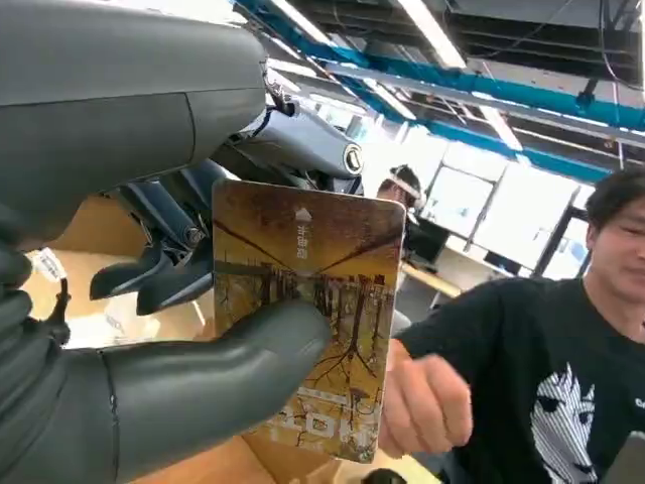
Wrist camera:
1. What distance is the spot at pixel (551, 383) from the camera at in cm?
65.6
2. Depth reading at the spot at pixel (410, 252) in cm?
305.7
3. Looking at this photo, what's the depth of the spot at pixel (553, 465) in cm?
64.6
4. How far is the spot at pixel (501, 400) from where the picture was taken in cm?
69.1
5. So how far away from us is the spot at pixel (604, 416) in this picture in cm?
62.7
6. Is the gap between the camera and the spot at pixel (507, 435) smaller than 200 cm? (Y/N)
Y.
